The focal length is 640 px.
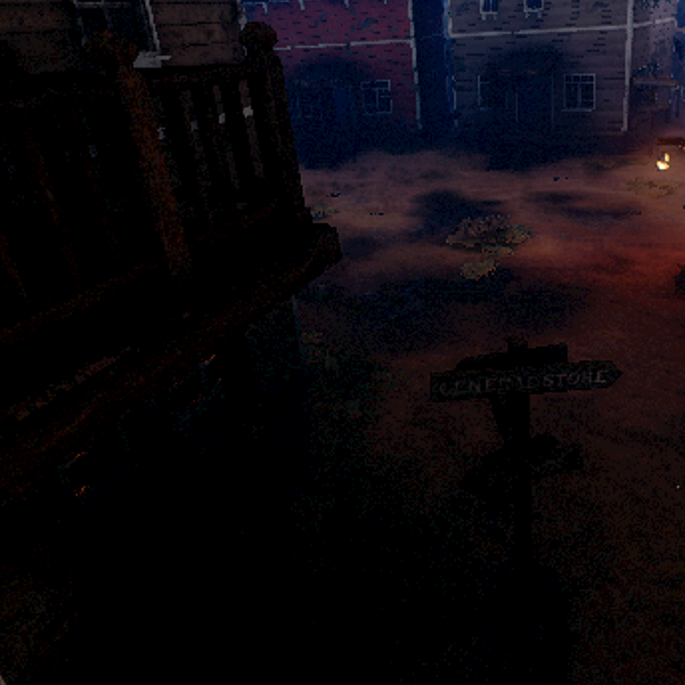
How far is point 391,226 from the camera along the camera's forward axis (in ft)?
64.8

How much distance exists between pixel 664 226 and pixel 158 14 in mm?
15042

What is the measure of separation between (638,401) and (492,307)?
4.51 meters

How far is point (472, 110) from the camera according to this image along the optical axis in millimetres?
28090

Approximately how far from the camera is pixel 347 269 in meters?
17.0

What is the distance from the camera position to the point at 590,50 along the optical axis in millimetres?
23688

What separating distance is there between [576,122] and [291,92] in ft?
45.3

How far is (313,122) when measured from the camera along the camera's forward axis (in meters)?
31.4

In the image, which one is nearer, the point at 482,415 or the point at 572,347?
the point at 482,415

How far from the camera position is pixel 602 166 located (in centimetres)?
2358

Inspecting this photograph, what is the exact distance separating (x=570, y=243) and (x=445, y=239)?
3.57 meters

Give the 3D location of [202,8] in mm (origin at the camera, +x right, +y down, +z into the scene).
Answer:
(-1532, -3776, 7352)

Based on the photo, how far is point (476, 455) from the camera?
9400mm

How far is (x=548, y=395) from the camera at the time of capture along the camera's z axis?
34.3 feet

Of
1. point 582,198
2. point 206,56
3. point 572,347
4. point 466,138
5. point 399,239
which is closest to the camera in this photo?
point 206,56

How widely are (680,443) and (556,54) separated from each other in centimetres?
2099

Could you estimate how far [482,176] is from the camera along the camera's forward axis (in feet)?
79.8

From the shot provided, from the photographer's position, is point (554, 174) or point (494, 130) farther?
point (494, 130)

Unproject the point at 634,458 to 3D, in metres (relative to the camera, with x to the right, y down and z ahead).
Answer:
(4.21, 1.67, 8.70)

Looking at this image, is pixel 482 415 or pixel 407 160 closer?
pixel 482 415

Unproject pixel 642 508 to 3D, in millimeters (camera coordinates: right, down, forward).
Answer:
(3885, 2150, 7836)

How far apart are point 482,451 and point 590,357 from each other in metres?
3.41

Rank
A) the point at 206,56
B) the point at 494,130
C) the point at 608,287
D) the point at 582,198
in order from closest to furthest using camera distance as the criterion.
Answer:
the point at 206,56, the point at 608,287, the point at 582,198, the point at 494,130
